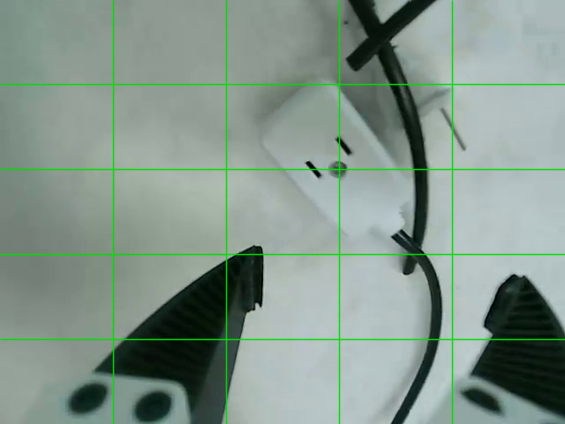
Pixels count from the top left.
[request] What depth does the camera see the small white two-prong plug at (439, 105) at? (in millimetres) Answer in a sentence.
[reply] The small white two-prong plug at (439, 105) has a depth from the camera of 138 mm.
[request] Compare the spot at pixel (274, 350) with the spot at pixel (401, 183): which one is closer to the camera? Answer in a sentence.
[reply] Between the spot at pixel (274, 350) and the spot at pixel (401, 183), the one closer to the camera is the spot at pixel (401, 183).
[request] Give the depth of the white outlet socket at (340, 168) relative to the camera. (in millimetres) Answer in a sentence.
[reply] Seen from the camera, the white outlet socket at (340, 168) lies at a depth of 129 mm.
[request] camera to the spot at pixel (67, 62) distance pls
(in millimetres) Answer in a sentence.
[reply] From the viewpoint of this photo, the spot at pixel (67, 62) is 132 mm away.
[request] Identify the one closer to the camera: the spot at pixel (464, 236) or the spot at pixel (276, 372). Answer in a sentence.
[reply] Comparing the spot at pixel (464, 236) and the spot at pixel (276, 372), the smaller distance from the camera belongs to the spot at pixel (464, 236).
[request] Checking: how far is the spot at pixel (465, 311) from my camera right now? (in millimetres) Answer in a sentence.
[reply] Seen from the camera, the spot at pixel (465, 311) lies at a depth of 175 mm.
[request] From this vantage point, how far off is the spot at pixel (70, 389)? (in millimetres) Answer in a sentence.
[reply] Along the camera's viewing axis, the spot at pixel (70, 389) is 72 mm out.
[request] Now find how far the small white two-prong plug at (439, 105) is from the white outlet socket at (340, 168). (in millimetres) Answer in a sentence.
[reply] Measured in 3D, the distance from the white outlet socket at (340, 168) to the small white two-prong plug at (439, 105) is 43 mm.
